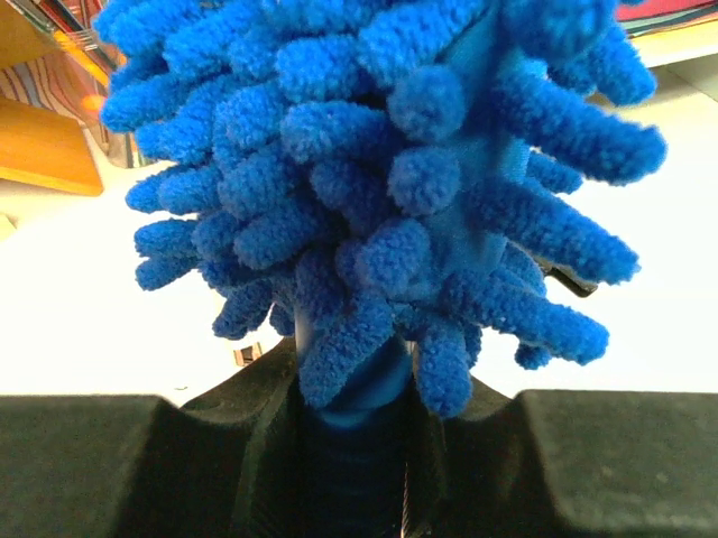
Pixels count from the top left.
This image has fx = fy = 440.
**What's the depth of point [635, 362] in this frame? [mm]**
333mm

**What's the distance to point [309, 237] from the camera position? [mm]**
69mm

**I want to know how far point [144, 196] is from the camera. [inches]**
3.4in

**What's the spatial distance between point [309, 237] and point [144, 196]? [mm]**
39mm

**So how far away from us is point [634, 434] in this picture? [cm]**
3.3cm

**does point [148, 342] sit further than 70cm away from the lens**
no

